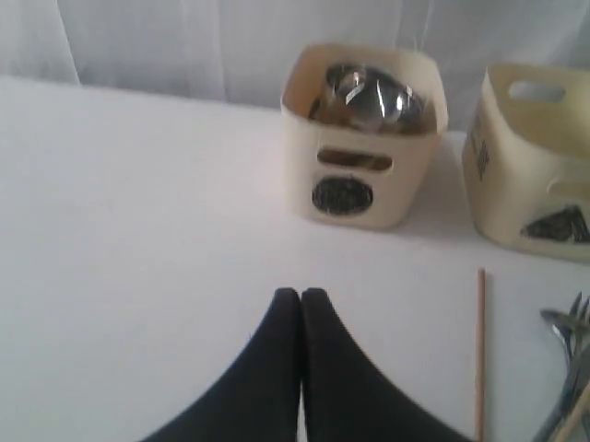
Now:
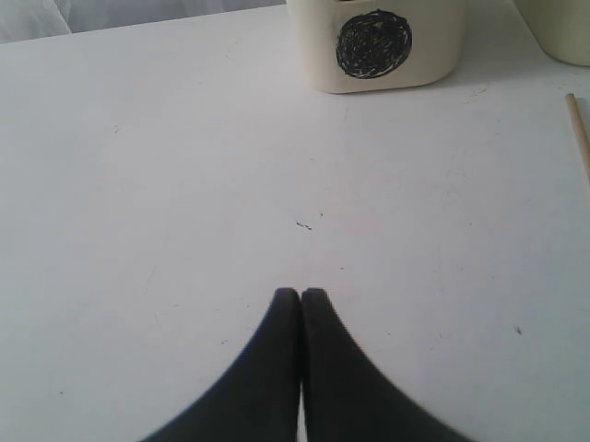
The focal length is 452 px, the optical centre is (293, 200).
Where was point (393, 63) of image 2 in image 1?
[354, 210]
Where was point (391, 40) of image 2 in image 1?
[355, 197]
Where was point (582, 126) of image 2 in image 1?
[484, 301]
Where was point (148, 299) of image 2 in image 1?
[122, 392]
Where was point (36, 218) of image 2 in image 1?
[30, 287]
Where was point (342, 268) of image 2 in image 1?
hidden
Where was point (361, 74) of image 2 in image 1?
[328, 211]
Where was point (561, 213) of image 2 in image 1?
[454, 376]
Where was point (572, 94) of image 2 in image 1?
[483, 268]
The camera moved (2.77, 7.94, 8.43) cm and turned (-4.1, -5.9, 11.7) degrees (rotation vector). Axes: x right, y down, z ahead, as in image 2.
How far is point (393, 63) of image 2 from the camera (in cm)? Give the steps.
Same point in image 1: (354, 210)
Lens distortion: small
With the camera's turn undone = (354, 210) rotated by (4.1, 5.9, -11.7) degrees = (400, 160)
Shift in y = 160 - 63 = 97 px
Pixels from centre = 160 - 200 = -40 px
Depth = (focal length × move down - pixels from centre × move ahead) / shift = (452 × 7.94 - (-40) × 8.43) / 97 = (3588.88 - (-337.2)) / 97 = 3926.08 / 97 = 40.5 cm
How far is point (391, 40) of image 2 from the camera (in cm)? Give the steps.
Same point in image 1: (355, 197)
Lens distortion: small
With the camera's turn undone = (355, 197) rotated by (4.1, 5.9, -11.7) degrees = (398, 147)
Shift in y = 147 - 40 = 107 px
Pixels from centre = 147 - 200 = -53 px
Depth = (focal length × move down - pixels from centre × move ahead) / shift = (452 × 7.94 - (-53) × 8.43) / 107 = (3588.88 - (-446.79)) / 107 = 4035.67 / 107 = 37.7 cm
